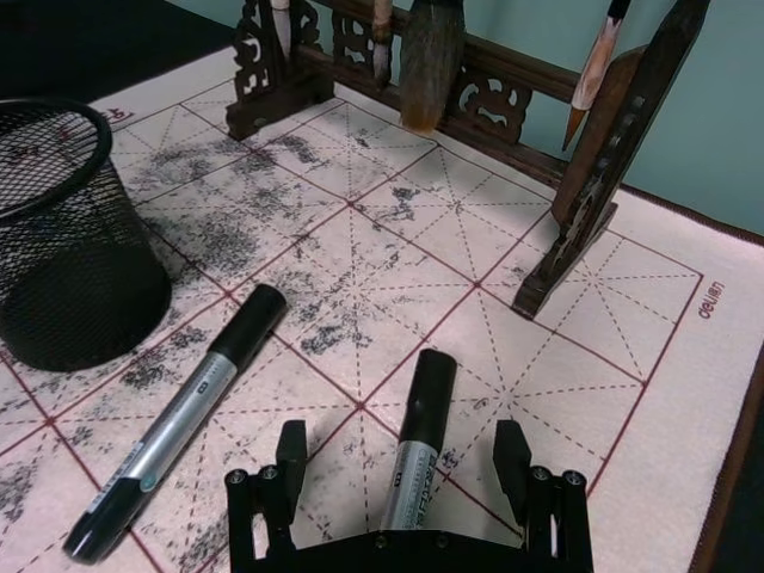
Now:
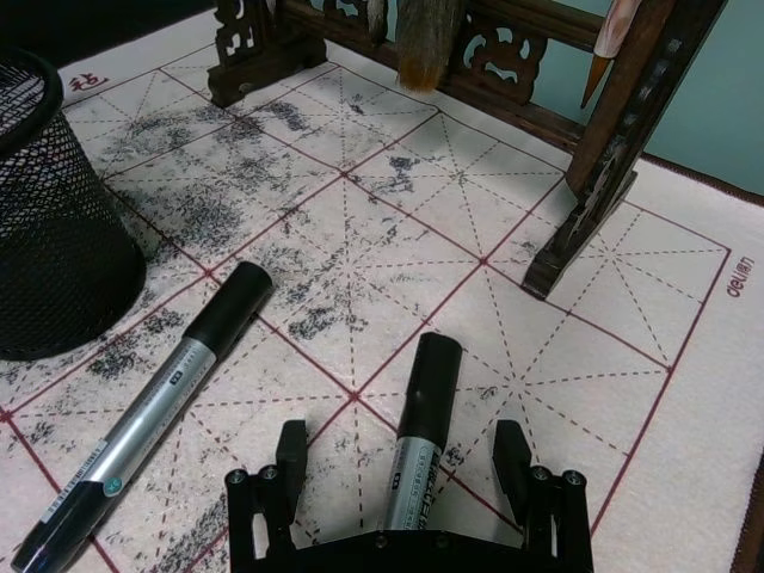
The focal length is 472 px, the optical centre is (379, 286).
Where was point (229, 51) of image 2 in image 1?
[246, 90]
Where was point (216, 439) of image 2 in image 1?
[237, 443]
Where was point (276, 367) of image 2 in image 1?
[290, 379]
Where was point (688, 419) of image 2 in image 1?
[659, 428]
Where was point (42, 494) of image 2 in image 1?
[84, 490]
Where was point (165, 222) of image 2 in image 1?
[188, 247]
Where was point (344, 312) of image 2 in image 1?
[351, 330]
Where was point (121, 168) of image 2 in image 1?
[147, 197]
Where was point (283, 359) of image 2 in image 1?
[296, 372]
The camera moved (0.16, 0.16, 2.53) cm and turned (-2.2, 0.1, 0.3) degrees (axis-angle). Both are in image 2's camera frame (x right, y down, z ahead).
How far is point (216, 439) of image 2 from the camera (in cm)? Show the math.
Match in image 1: (237, 443)
Lens distortion: small
Corrected for the turn = (237, 443) rotated by (2.2, -0.1, -0.3) degrees = (239, 424)
Parallax in x = 239 - 216 = 23 px
Pixels from centre = 239 - 379 = -140 px
Depth = (focal length · move right - pixels from centre · move ahead) / parallax = (472 · 0.16 - (-140) · 2.53) / 23 = (75.52 - (-354.2)) / 23 = 429.72 / 23 = 18.7 cm
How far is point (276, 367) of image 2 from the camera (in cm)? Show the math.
Match in image 1: (290, 379)
Lens distortion: small
Corrected for the turn = (290, 379) rotated by (2.2, -0.1, -0.3) degrees = (290, 361)
Parallax in x = 290 - 276 = 14 px
Pixels from centre = 290 - 379 = -89 px
Depth = (focal length · move right - pixels from centre · move ahead) / parallax = (472 · 0.16 - (-89) · 2.53) / 14 = (75.52 - (-225.17)) / 14 = 300.69 / 14 = 21.5 cm
